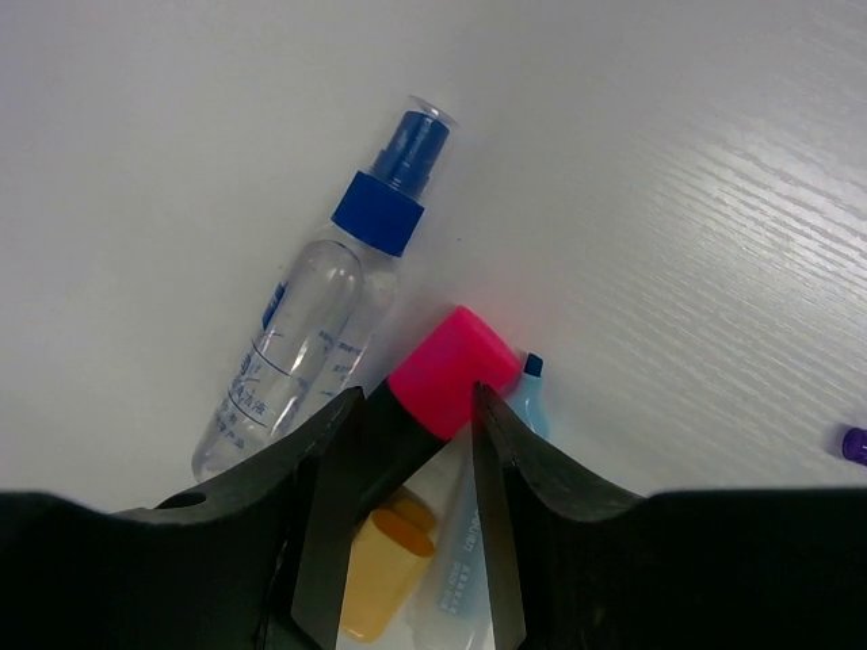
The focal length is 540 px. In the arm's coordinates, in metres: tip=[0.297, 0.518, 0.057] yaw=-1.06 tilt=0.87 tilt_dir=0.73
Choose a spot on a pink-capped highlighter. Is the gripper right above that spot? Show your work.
Pink-capped highlighter: pixel (451, 363)
Spot straight below the gripper: (423, 395)
Error right in the picture ≈ 0.009 m
Error up in the picture ≈ 0.010 m
Picture right, in the arm's axes = (cos(yaw), sin(yaw)) = (cos(-1.06), sin(-1.06)) = (0.489, -0.872)
Picture up, in the arm's axes = (-sin(yaw), cos(yaw)) = (0.872, 0.489)
Move = error right * picture right + error up * picture up = 0.009 * (0.489, -0.872) + 0.010 * (0.872, 0.489) = (0.013, -0.003) m
New position = tip + move = (0.297, 0.518) + (0.013, -0.003) = (0.310, 0.515) m
Length of the move = sqrt(0.013^2 + (-0.003)^2) = 0.013 m
Lined up (within 0.02 m)? 0.013 < 0.02, so yes
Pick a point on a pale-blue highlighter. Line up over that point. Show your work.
Pale-blue highlighter: pixel (526, 396)
Spot straight below the gripper: (423, 395)
Error right in the picture ≈ 0.028 m
Error up in the picture ≈ -0.001 m
Picture right, in the arm's axes = (cos(yaw), sin(yaw)) = (cos(-1.06), sin(-1.06)) = (0.489, -0.872)
Picture up, in the arm's axes = (-sin(yaw), cos(yaw)) = (0.872, 0.489)
Move = error right * picture right + error up * picture up = 0.028 * (0.489, -0.872) + (-0.001) * (0.872, 0.489) = (0.013, -0.025) m
New position = tip + move = (0.297, 0.518) + (0.013, -0.025) = (0.310, 0.493) m
Length of the move = sqrt(0.013^2 + (-0.025)^2) = 0.028 m
Lined up to begin with (within 0.02 m)? 0.028 >= 0.02, so no
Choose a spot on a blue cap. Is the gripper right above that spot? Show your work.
Blue cap: pixel (378, 213)
Spot straight below the gripper: (423, 395)
Error right in the picture ≈ -0.011 m
Error up in the picture ≈ 0.052 m
Picture right, in the arm's axes = (cos(yaw), sin(yaw)) = (cos(-1.06), sin(-1.06)) = (0.489, -0.872)
Picture up, in the arm's axes = (-sin(yaw), cos(yaw)) = (0.872, 0.489)
Move = error right * picture right + error up * picture up = -0.011 * (0.489, -0.872) + 0.052 * (0.872, 0.489) = (0.040, 0.035) m
New position = tip + move = (0.297, 0.518) + (0.040, 0.035) = (0.337, 0.553) m
Length of the move = sqrt(0.040^2 + 0.035^2) = 0.053 m
Lined up (within 0.02 m)? 0.053 >= 0.02, so no
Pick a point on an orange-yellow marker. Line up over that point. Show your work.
Orange-yellow marker: pixel (386, 562)
Spot straight below the gripper: (423, 395)
Error right in the picture ≈ -0.013 m
Error up in the picture ≈ -0.052 m
Picture right, in the arm's axes = (cos(yaw), sin(yaw)) = (cos(-1.06), sin(-1.06)) = (0.489, -0.872)
Picture up, in the arm's axes = (-sin(yaw), cos(yaw)) = (0.872, 0.489)
Move = error right * picture right + error up * picture up = -0.013 * (0.489, -0.872) + (-0.052) * (0.872, 0.489) = (-0.052, -0.014) m
New position = tip + move = (0.297, 0.518) + (-0.052, -0.014) = (0.245, 0.504) m
Length of the move = sqrt((-0.052)^2 + (-0.014)^2) = 0.054 m
Lined up to begin with (within 0.02 m)? 0.054 >= 0.02, so no
